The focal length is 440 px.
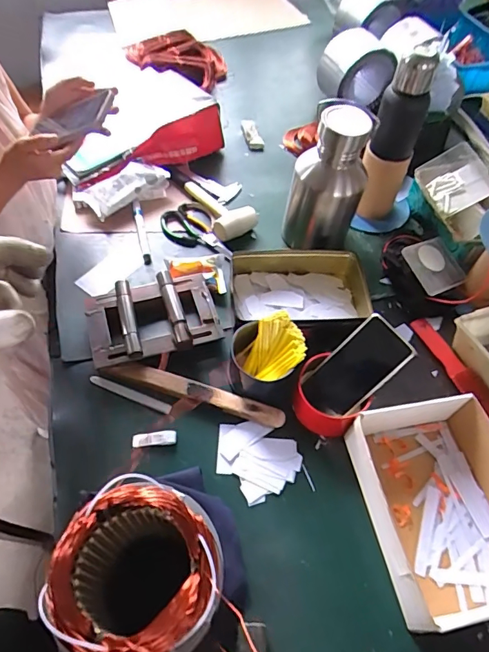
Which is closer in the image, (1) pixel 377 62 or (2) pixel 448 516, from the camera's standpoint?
(2) pixel 448 516

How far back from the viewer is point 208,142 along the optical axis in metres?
0.990

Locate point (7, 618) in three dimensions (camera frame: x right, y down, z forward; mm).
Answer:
(-367, 452, 685)

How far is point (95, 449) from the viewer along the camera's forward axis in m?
0.621

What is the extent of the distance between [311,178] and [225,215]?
17.7cm

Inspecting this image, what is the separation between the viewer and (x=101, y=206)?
0.855 m

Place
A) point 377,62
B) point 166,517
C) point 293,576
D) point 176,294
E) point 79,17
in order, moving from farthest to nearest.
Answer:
1. point 79,17
2. point 377,62
3. point 176,294
4. point 293,576
5. point 166,517

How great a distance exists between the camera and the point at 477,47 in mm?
1293

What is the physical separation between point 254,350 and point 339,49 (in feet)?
2.874

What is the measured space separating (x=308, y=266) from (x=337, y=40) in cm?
69.1

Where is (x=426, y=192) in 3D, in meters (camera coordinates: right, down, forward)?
(0.357, -0.261, 0.867)

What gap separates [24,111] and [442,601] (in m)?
0.958

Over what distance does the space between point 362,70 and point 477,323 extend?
2.233ft

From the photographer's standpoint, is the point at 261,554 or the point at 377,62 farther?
the point at 377,62

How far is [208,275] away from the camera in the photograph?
766 mm

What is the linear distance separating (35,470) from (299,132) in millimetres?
1229

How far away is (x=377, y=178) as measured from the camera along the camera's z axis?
2.747ft

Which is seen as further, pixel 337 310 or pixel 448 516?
pixel 337 310

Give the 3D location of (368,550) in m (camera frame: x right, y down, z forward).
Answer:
(0.157, 0.284, 0.561)

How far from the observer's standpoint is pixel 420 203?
0.909 metres

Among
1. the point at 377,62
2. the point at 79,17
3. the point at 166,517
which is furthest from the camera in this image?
the point at 79,17

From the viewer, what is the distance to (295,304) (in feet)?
2.441

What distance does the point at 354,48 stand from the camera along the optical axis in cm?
111.2
